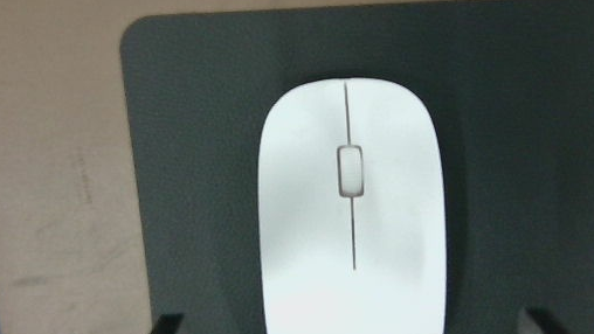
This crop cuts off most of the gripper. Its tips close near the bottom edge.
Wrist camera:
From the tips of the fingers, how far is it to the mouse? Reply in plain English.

I estimate 37 millimetres.

